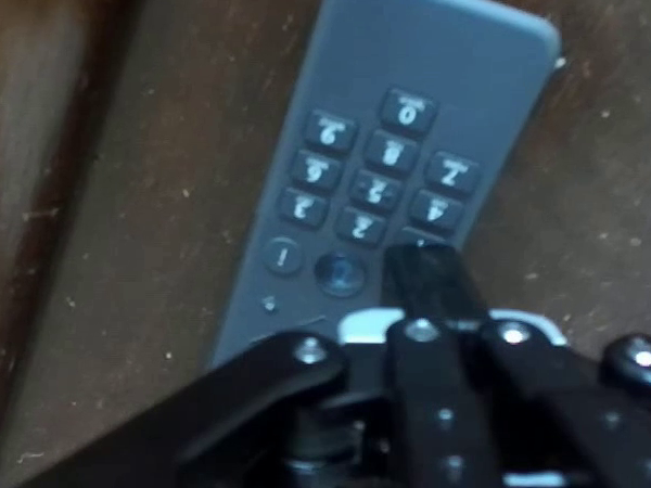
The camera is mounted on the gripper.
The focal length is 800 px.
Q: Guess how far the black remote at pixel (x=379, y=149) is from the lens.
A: It's roughly 16.2 cm from the lens.
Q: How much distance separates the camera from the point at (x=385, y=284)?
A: About 16.1 cm.
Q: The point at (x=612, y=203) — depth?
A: I'd say 19.3 cm.
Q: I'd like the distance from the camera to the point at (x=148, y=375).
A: Maybe 23.0 cm.
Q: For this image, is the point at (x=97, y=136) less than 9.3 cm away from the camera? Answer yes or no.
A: no
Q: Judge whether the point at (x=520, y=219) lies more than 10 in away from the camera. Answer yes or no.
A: no
